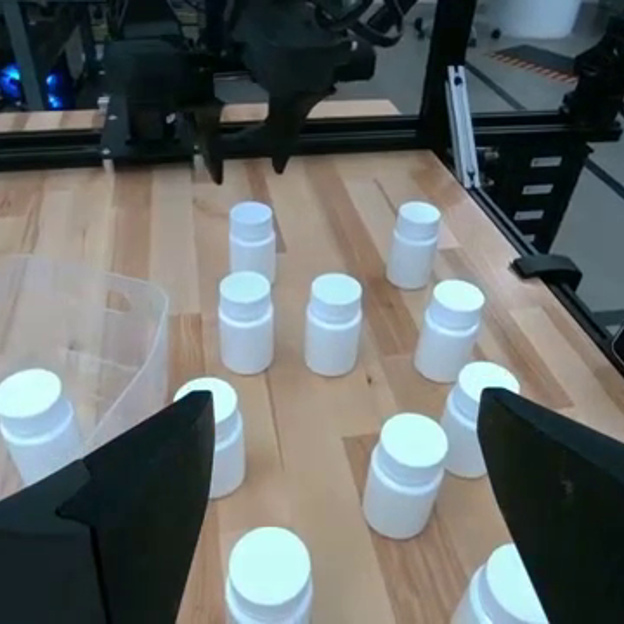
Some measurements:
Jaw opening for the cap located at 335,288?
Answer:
About 3.5 centimeters across.
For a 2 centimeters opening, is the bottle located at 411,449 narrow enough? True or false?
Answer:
false
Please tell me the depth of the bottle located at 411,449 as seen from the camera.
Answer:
The bottle located at 411,449 sits about 29.2 centimeters away.
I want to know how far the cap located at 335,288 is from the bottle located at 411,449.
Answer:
14.1 centimeters or so.
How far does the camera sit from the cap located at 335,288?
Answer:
About 39.6 centimeters from the camera.
